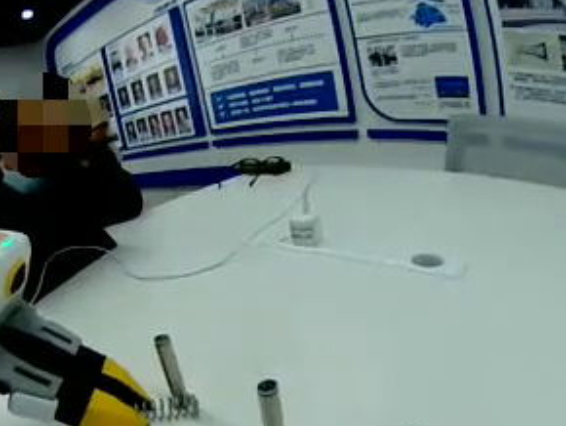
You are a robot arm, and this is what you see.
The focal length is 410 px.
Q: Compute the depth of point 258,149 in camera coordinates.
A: 114.7 in
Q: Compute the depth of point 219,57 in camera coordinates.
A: 110.5 in
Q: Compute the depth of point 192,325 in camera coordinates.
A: 15.3 in
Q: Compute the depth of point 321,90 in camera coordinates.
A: 96.7 in
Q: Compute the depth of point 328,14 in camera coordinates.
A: 88.0 in
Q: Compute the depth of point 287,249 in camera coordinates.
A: 22.3 in
